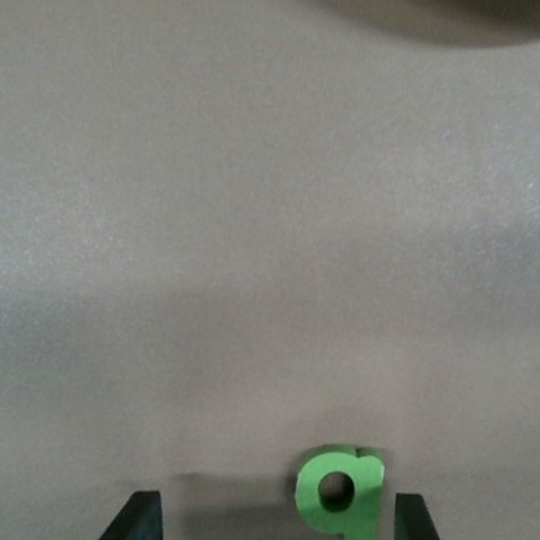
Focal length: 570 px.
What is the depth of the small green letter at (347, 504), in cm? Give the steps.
True size ≈ 2.3 cm
Edge pixels: (296, 498), (379, 509)
Apparent size = √((379 - 296)² + (509 - 498)²) = 84 px
Depth = focal length · true size / apparent size = 570 · 2.3 / 84 = 15.6 cm
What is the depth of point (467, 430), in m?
0.16
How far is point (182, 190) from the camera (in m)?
0.15
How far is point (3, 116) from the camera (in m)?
0.15
